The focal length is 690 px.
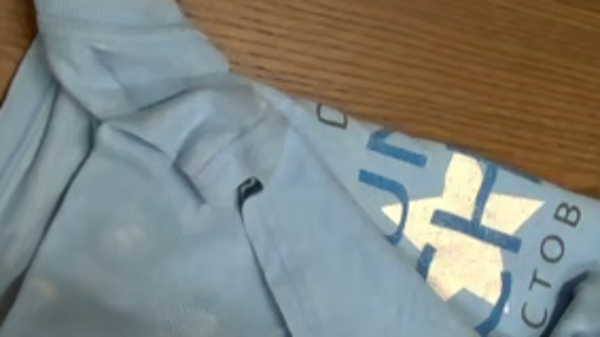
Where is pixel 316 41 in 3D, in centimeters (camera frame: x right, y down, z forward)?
(0.6, -5.5, 31.5)

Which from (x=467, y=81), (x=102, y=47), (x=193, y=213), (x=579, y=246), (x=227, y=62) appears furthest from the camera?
(x=579, y=246)

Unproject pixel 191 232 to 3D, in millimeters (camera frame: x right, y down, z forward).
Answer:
(-44, 26, 277)

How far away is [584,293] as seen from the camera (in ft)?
1.18

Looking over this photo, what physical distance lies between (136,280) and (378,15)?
163mm

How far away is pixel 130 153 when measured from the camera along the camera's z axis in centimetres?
26.1

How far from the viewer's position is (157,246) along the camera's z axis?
27.1cm

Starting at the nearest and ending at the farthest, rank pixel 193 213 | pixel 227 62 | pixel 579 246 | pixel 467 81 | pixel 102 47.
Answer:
pixel 102 47 → pixel 193 213 → pixel 227 62 → pixel 467 81 → pixel 579 246

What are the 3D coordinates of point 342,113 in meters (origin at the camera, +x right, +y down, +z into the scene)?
(0.018, -0.024, 0.319)

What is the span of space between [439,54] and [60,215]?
0.19 m

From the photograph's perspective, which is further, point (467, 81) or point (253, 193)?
point (467, 81)

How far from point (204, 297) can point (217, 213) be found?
35 millimetres

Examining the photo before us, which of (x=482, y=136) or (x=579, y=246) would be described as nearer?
(x=482, y=136)

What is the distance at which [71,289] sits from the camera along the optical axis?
25.5 cm

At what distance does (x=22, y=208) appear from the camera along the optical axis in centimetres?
25.6

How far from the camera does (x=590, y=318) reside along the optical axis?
0.35 meters

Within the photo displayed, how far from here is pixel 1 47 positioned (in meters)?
0.26

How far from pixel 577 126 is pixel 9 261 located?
0.934 feet

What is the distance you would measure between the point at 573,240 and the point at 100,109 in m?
0.25

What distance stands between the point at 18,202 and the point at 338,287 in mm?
138

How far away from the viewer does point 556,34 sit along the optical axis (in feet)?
1.21

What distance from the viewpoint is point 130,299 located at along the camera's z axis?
0.865ft

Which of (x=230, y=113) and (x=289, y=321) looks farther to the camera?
(x=289, y=321)
